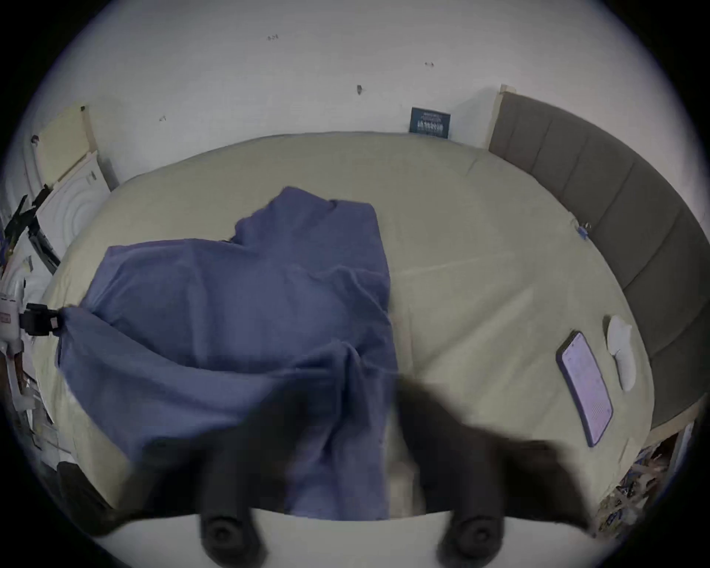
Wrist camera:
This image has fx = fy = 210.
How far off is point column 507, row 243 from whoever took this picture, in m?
It's about 0.227 m away.
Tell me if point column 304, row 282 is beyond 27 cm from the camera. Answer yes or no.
No.
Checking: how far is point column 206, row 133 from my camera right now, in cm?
Its depth is about 63.5 cm.
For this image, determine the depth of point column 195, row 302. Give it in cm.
I'd estimate 15.7 cm.
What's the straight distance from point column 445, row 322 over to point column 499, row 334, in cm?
Straight line: 5.9 cm.
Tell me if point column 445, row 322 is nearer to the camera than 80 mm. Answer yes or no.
No.
